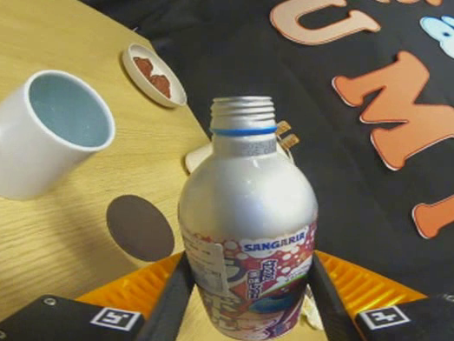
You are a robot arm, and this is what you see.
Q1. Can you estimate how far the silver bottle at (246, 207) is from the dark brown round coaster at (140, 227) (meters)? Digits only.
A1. 0.220

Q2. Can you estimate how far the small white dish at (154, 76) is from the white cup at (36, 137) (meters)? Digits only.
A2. 0.465

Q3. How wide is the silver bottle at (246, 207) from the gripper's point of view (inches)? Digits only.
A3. 2.3

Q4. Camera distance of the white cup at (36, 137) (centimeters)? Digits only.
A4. 11.8

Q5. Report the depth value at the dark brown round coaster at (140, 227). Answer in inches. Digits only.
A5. 11.1

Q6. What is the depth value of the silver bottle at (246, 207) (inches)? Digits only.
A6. 4.1

